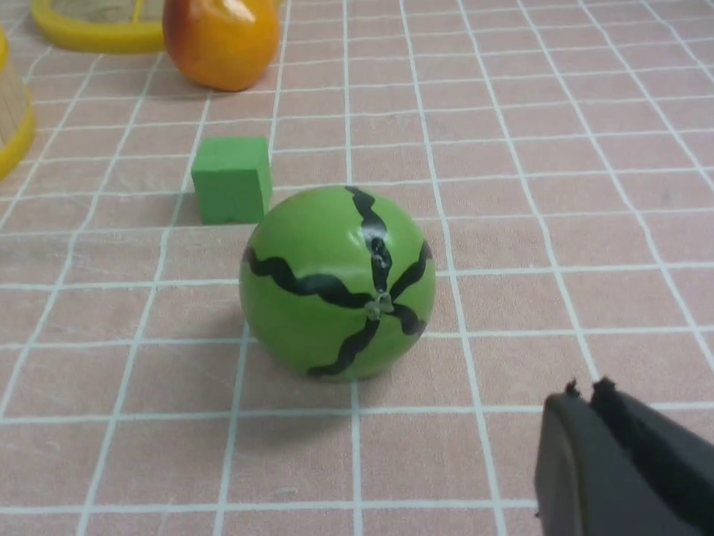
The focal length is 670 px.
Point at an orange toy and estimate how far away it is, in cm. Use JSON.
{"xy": [219, 32], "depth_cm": 44.7}
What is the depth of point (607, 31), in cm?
51.3
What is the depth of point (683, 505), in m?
0.08
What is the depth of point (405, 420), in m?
0.27
